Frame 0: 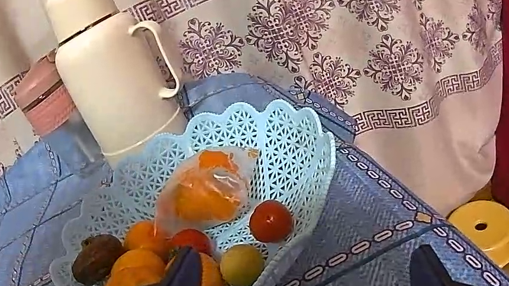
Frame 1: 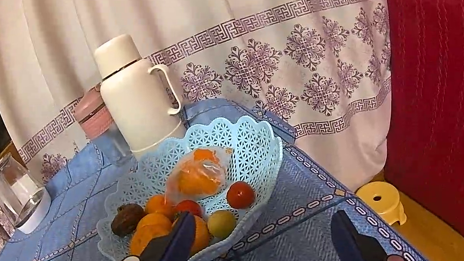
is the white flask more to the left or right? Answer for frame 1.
Left
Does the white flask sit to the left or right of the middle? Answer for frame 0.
Left
